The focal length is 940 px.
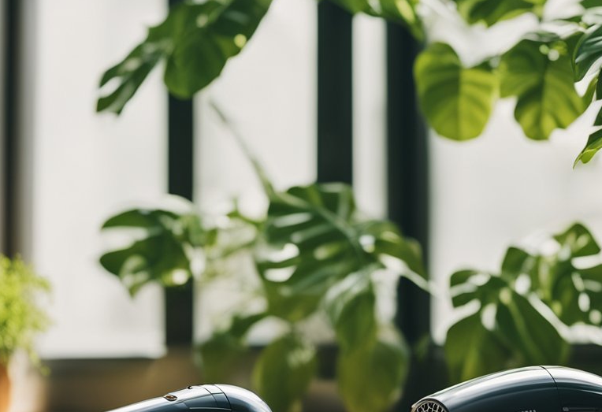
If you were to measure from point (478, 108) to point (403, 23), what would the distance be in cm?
33

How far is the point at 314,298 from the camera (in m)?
1.39

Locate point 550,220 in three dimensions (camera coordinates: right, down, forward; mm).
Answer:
(393, 22, 1473)

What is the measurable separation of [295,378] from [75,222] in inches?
25.1

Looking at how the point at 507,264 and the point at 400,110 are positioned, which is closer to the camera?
the point at 507,264

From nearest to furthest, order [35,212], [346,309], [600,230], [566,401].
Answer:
1. [566,401]
2. [346,309]
3. [600,230]
4. [35,212]

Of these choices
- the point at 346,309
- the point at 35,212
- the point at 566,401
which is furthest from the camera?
the point at 35,212

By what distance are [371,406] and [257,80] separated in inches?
26.4

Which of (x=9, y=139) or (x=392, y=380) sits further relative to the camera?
(x=9, y=139)

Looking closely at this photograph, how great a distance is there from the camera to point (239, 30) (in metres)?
1.29

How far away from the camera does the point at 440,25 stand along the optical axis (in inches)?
58.8

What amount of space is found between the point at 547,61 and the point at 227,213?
1.91ft

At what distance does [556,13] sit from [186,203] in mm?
664

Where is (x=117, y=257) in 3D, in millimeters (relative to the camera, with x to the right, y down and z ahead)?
(-283, 80, 1449)

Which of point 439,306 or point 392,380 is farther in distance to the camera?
point 439,306

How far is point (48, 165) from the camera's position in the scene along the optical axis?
1.81m

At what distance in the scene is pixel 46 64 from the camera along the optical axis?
184cm

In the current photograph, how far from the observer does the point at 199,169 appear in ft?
5.58

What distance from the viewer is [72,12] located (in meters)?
1.84

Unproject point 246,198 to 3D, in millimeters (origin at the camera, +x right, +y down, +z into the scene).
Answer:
(-96, -14, 1655)

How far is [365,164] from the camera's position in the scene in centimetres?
161

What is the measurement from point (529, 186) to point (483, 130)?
0.24m

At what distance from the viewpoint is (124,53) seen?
1798 mm
